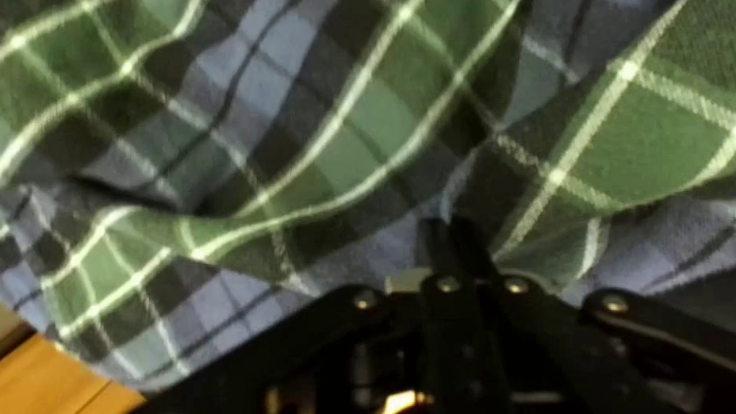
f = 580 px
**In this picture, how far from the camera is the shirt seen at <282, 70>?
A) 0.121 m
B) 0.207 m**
B)

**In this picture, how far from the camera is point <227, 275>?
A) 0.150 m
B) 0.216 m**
B)

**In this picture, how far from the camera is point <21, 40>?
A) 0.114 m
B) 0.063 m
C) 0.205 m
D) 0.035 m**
C)

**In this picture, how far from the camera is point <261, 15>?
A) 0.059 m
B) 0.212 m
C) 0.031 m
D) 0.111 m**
B)

